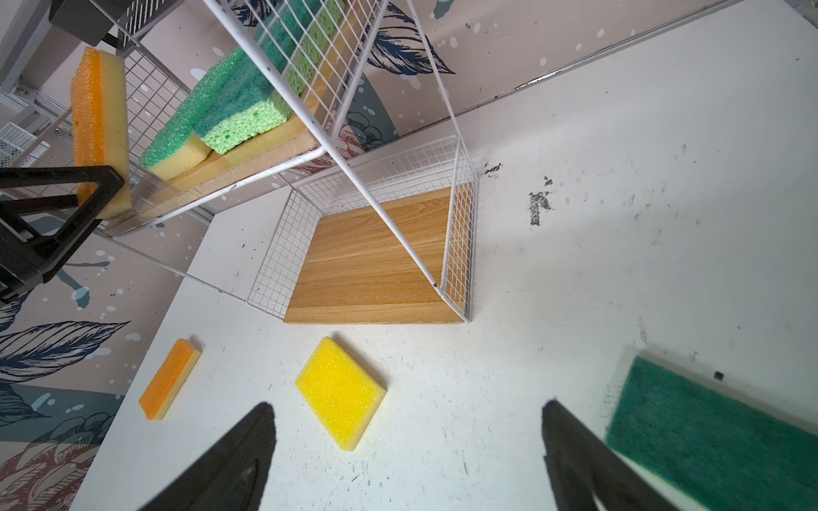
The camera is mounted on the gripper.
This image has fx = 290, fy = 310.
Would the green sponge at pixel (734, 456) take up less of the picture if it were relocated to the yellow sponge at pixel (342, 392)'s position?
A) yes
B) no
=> A
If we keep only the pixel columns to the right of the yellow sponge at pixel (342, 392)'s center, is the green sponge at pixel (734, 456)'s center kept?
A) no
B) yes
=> B
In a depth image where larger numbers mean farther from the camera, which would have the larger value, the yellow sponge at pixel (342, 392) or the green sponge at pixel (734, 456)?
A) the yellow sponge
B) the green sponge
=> A
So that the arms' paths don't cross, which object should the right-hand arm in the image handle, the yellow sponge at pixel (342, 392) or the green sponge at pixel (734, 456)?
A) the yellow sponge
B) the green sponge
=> B
